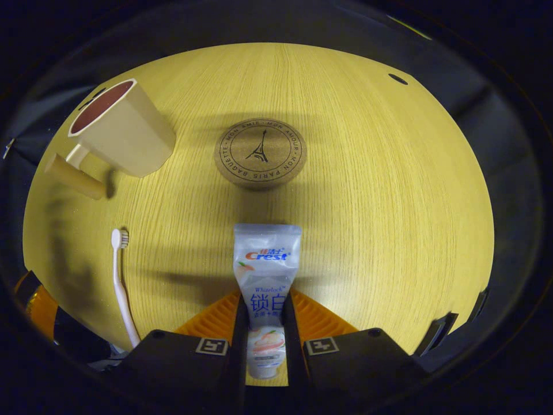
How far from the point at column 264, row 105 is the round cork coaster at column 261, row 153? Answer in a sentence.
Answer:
A straight line from the round cork coaster at column 261, row 153 to the point at column 264, row 105 would be 9.0 cm long.
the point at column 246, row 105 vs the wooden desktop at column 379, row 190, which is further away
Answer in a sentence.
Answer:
As for the point at column 246, row 105 and the wooden desktop at column 379, row 190, the farther away is the point at column 246, row 105.
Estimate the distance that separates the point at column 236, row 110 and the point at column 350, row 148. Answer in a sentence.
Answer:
The distance from the point at column 236, row 110 to the point at column 350, row 148 is 14.4 cm.
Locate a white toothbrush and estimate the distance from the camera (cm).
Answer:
column 122, row 301, 12.0 cm
